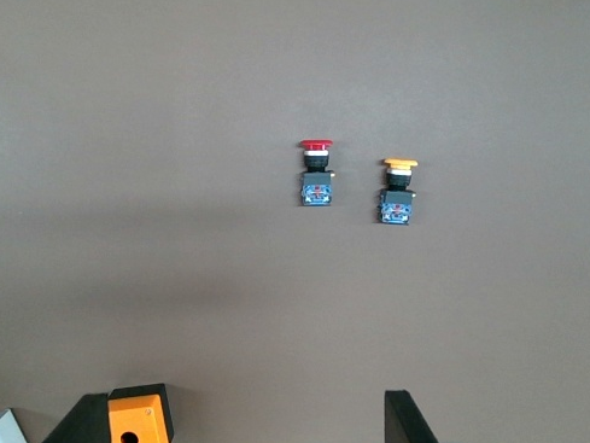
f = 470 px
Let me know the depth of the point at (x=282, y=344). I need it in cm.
60.7 cm
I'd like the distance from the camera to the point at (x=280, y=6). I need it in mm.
554 mm
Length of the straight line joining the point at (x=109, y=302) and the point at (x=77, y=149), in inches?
7.8 in
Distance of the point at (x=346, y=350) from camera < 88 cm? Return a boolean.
true
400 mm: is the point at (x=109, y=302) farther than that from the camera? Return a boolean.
true
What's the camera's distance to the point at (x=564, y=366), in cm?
62.3 cm
